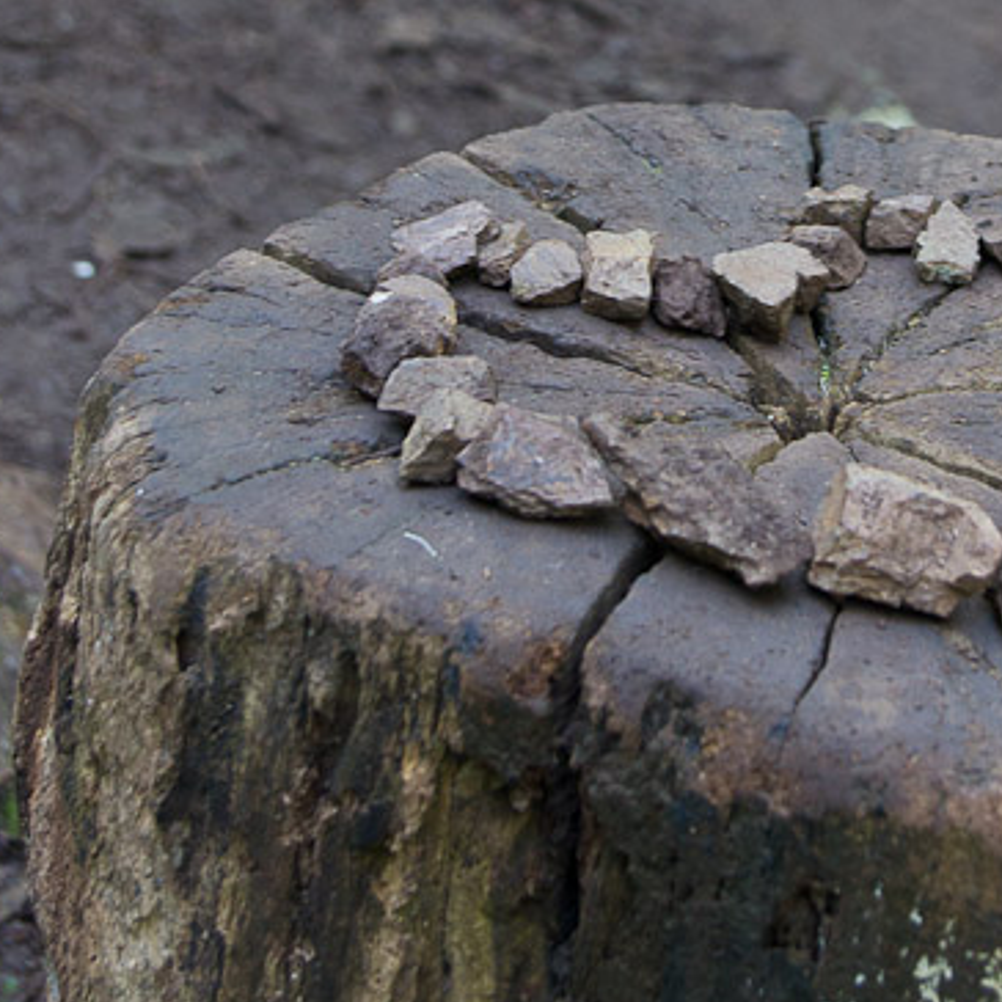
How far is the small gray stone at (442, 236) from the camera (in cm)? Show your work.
Edge pixels: (387, 266), (494, 225)
True size ~ 4.5 cm
Size in pixels = sqrt((494 - 387)**2 + (266 - 225)**2) = 115 px
Focal length ~ 4800 px
Depth = focal length * true size / size in pixels = 4800 * 4.5 / 115 = 187.8 cm
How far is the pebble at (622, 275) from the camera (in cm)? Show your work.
Edge pixels: (618, 231), (618, 321)
True size ~ 3.5 cm
Size in pixels = 321 - 231 = 90 px
Depth = focal length * true size / size in pixels = 4800 * 3.5 / 90 = 186.7 cm
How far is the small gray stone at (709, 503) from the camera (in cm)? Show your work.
Edge pixels: (583, 432), (810, 550)
True size ~ 8.8 cm
Size in pixels = sqrt((810 - 583)**2 + (550 - 432)**2) = 256 px
Depth = focal length * true size / size in pixels = 4800 * 8.8 / 256 = 165.0 cm
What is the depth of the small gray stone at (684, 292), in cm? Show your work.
Edge pixels: (689, 256), (689, 335)
True size ~ 3.1 cm
Size in pixels = 335 - 256 = 79 px
Depth = focal length * true size / size in pixels = 4800 * 3.1 / 79 = 188.4 cm
